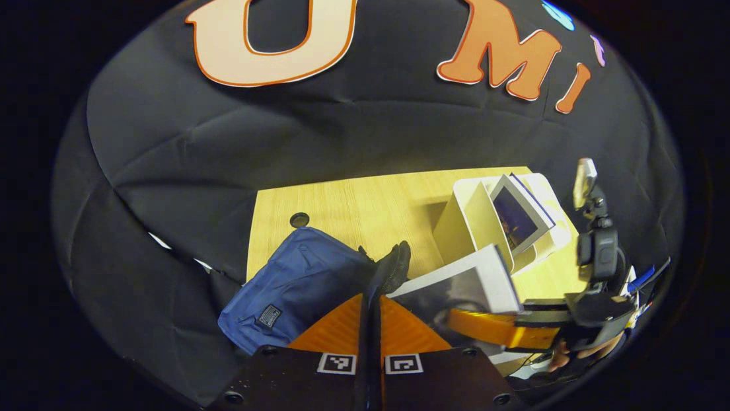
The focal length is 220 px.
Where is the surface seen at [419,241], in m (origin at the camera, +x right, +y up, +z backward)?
(0.140, -0.105, -0.523)

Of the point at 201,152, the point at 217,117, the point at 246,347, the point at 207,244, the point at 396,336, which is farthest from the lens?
the point at 207,244

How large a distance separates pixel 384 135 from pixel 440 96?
0.168 m

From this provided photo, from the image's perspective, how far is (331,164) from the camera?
54.8cm

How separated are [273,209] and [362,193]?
265 millimetres

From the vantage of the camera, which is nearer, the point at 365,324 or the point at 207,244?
the point at 365,324

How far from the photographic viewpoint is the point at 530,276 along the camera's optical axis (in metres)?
0.438

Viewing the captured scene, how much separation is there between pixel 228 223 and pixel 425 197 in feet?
2.082

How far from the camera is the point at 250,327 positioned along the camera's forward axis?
25.4 centimetres

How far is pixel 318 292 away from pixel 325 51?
447mm

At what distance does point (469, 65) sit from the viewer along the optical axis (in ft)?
0.926

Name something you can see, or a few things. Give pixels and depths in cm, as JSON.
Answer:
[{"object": "schoolbag", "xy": [296, 285], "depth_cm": 31.8}, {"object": "wooden table", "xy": [353, 198], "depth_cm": 59.8}]

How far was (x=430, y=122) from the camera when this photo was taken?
0.445 metres

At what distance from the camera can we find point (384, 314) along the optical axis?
10.8cm

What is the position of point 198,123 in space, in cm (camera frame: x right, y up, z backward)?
(-33.3, 18.9, -29.1)

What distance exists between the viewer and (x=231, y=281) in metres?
0.654

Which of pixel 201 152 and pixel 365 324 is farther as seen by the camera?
pixel 201 152

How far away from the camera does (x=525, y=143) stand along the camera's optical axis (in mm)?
569
